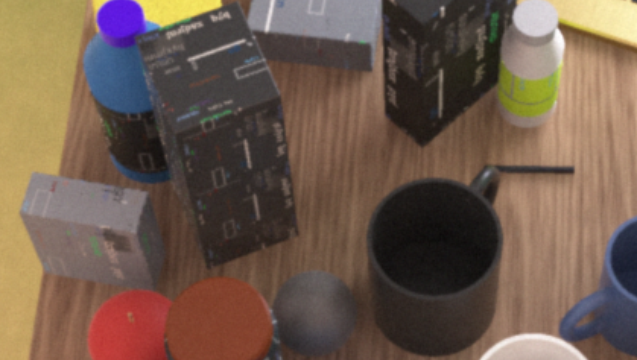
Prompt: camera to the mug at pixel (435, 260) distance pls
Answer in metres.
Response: Estimated at 1.22 m.

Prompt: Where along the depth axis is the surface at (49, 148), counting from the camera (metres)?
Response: That's 2.05 m.

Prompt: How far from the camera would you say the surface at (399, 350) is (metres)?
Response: Depth: 1.20 m.

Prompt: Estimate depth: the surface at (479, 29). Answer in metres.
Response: Maybe 1.20 m.

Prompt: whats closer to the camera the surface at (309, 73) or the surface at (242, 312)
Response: I'd say the surface at (242, 312).

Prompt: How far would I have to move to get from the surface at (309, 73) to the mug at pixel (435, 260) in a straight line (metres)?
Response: Approximately 0.18 m.

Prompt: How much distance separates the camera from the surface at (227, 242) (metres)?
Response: I'd say 1.21 m.

